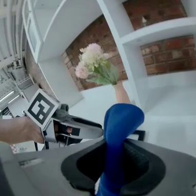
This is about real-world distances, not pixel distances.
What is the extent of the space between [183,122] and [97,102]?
1.653 ft

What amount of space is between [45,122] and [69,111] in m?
0.562

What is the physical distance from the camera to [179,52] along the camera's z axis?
0.752 ft

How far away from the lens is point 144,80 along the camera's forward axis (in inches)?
11.26

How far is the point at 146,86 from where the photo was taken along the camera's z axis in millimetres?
317

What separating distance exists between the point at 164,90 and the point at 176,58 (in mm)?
207

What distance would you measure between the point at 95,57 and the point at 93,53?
0.013 meters

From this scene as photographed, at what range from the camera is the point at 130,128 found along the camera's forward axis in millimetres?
96

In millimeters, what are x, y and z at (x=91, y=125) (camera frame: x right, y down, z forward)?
(-22, 85, 244)

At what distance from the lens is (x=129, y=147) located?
0.244 ft

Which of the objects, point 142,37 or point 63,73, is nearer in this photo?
point 142,37

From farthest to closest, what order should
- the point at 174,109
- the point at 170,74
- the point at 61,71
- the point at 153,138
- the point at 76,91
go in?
the point at 76,91, the point at 61,71, the point at 170,74, the point at 174,109, the point at 153,138

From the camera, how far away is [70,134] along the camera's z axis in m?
0.173

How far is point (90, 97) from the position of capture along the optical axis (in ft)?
2.592

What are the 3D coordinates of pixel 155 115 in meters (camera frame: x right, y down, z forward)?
(0.183, 0.060, 0.207)

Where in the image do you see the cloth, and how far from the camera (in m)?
(118,131), 0.093 m

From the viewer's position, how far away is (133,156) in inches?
2.57
